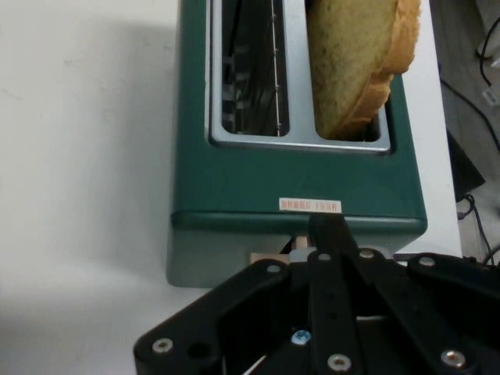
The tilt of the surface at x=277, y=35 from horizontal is 83°.
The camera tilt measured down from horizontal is 66°.
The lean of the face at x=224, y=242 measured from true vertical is 0°.
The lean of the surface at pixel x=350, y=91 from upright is 8°.
